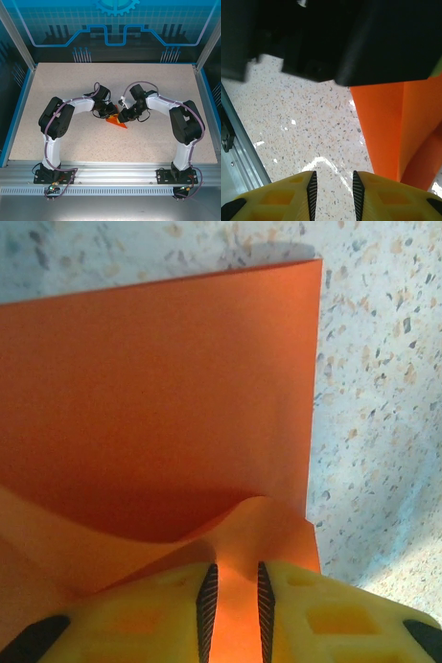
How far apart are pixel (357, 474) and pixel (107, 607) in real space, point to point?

My estimate is 8.2 cm.

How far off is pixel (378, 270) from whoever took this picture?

Somewhere near 8.4 cm.

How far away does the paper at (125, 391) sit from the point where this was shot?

I'd estimate 6.1 cm.

